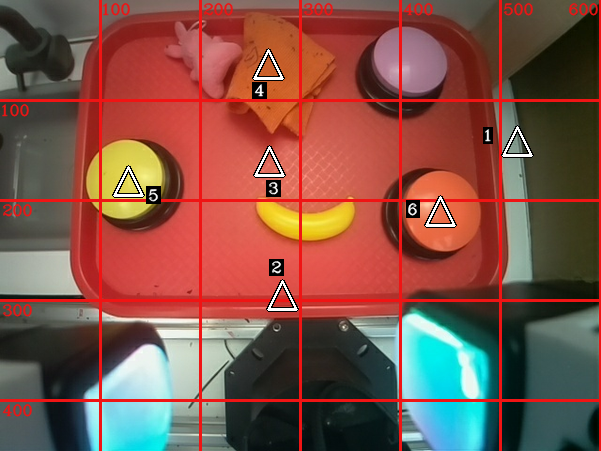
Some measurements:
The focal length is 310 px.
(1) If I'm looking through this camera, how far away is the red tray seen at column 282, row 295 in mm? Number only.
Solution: 289
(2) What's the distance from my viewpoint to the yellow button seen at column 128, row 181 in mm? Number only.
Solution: 262
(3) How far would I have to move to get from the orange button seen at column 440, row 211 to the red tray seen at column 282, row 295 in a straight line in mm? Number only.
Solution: 158
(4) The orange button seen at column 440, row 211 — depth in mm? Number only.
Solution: 258
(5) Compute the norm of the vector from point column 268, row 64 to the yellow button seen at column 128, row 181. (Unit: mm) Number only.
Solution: 160
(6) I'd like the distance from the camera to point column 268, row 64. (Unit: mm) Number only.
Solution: 271
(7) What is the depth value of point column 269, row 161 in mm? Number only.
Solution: 300
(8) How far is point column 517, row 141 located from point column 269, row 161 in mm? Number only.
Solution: 261
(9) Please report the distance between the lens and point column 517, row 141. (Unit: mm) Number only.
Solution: 309
